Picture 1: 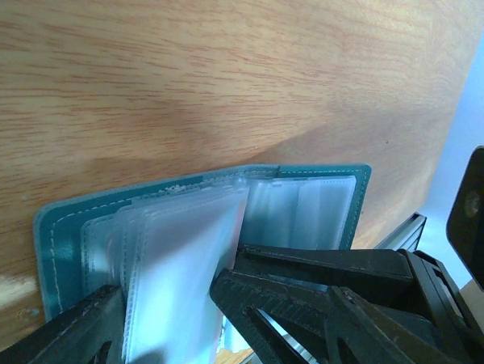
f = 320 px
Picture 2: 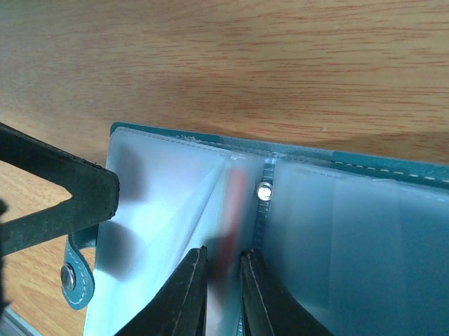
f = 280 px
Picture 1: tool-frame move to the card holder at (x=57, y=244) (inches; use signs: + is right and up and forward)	-2, +1, +0
